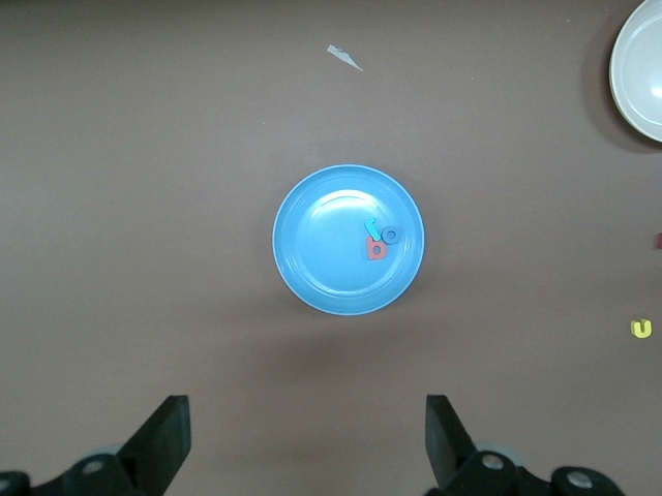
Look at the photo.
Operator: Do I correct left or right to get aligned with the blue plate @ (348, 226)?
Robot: Right.
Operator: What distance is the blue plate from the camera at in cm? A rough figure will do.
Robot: 54 cm.
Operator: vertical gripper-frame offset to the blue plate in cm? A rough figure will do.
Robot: 6 cm up.
